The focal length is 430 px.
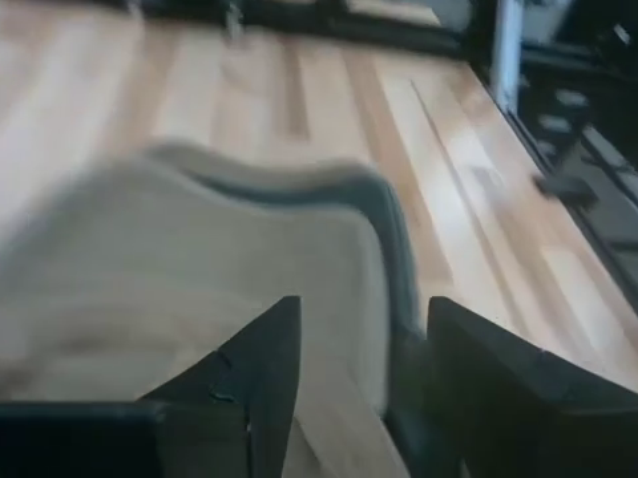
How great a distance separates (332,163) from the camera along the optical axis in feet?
1.204

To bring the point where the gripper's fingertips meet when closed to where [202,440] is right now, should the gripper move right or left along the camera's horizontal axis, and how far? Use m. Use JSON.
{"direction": "left", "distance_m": 0.025}

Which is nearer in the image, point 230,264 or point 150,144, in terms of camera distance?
point 230,264

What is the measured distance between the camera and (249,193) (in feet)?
0.884

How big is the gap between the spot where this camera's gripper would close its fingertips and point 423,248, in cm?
21.8

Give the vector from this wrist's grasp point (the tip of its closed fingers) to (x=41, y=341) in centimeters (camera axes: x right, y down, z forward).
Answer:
(-13.3, 2.5, 7.8)

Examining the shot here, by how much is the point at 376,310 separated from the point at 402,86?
1.221 feet

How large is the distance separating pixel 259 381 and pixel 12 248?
19.2 centimetres

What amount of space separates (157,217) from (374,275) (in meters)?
0.125

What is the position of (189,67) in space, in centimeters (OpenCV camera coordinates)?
(-12.9, -17.1, 43.0)

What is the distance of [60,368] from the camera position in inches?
7.15

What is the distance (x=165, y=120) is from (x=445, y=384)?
341 mm

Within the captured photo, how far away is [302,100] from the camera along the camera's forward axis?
0.427 m

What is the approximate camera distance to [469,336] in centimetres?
8.1

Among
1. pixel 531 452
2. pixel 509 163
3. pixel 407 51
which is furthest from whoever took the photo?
pixel 407 51

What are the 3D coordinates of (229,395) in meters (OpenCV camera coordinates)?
(-0.012, 0.022, 0.060)

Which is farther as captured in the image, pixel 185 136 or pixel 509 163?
pixel 509 163

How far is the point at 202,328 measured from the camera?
20.3 centimetres

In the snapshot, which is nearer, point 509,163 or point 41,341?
point 41,341

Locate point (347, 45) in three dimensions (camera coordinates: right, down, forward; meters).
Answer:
(0.036, -0.240, 0.534)

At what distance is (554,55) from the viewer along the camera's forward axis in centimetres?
59.3

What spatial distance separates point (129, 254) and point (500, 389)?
19.8cm

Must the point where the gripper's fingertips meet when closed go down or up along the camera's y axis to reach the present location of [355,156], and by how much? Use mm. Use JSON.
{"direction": "up", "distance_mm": 93}

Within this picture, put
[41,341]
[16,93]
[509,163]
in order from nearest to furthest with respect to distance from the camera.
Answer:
[41,341], [16,93], [509,163]

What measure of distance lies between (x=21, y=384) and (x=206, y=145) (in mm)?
224

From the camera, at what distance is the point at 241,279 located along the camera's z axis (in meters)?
0.225

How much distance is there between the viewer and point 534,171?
416 millimetres
